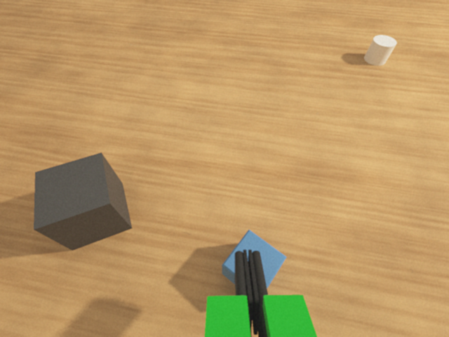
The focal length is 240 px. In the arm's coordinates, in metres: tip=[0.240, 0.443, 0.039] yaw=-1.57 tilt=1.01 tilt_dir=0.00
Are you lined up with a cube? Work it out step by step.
Cube: at (80, 202)
Spot straight below the gripper: (243, 275)
Gap right in the image ≈ -0.103 m
Gap up in the image ≈ 0.041 m
Image right, in the arm's axes = (cos(yaw), sin(yaw)) = (cos(-1.57), sin(-1.57)) = (0.001, -1.000)
Image up, in the arm's axes = (-sin(yaw), cos(yaw)) = (1.000, 0.001)
Move = gap right * image right + gap up * image up = -0.103 * (0.001, -1.000) + 0.041 * (1.000, 0.001) = (0.041, 0.103) m
Goal = tip + move = (0.240, 0.443) + (0.041, 0.103) = (0.281, 0.546) m
Distance to move = sqrt(0.041^2 + 0.103^2) = 0.111 m
Lined up (within 0.02 m)? 0.111 >= 0.02, so no
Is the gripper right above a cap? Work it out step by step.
Cap: at (379, 50)
Spot straight below the gripper: (243, 275)
Gap right in the image ≈ 0.181 m
Gap up in the image ≈ 0.256 m
Image right, in the arm's axes = (cos(yaw), sin(yaw)) = (cos(-1.57), sin(-1.57)) = (0.001, -1.000)
Image up, in the arm's axes = (-sin(yaw), cos(yaw)) = (1.000, 0.001)
Move = gap right * image right + gap up * image up = 0.181 * (0.001, -1.000) + 0.256 * (1.000, 0.001) = (0.256, -0.181) m
Goal = tip + move = (0.240, 0.443) + (0.256, -0.181) = (0.496, 0.262) m
Distance to move = sqrt(0.256^2 + (-0.181)^2) = 0.314 m
Lined up (within 0.02 m)? 0.314 >= 0.02, so no
